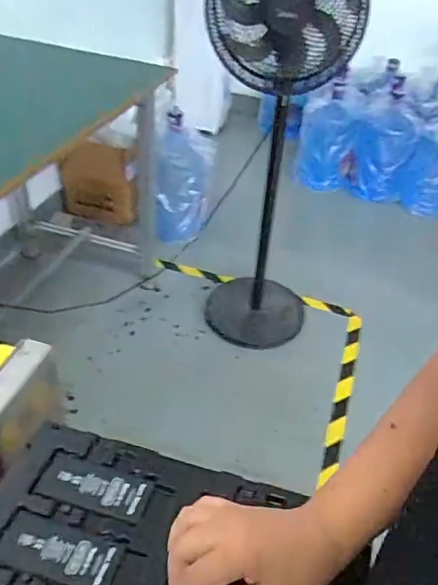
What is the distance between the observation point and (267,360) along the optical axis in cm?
167.3

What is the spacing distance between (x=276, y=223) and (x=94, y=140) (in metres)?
0.944

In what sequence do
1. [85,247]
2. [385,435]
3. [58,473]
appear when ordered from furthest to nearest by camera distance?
1. [85,247]
2. [58,473]
3. [385,435]

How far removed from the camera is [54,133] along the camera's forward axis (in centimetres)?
172.6

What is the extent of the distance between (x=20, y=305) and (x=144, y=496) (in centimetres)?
115.4

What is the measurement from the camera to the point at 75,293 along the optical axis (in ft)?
5.430

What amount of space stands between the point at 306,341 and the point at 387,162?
38.75 inches

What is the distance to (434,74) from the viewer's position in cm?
236.8

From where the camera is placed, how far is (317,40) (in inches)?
44.12

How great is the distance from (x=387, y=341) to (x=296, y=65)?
6.133 feet

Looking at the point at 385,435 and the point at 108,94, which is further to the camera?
the point at 108,94

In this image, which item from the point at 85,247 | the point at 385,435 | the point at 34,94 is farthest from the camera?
the point at 85,247

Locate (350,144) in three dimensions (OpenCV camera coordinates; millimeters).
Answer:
(573, -644, 2279)

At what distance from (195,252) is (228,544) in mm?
1769

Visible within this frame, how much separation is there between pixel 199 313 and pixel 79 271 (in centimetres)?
40.7

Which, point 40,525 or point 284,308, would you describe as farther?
point 284,308

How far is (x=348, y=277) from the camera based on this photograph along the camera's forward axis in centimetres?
261.3

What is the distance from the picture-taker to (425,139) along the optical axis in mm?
2127

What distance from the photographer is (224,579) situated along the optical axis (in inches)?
14.42

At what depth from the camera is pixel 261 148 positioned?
1.892 metres

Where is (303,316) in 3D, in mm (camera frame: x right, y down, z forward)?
(280, 80, 1735)

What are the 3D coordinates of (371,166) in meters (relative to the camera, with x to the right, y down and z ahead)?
(0.662, -0.543, 2.260)
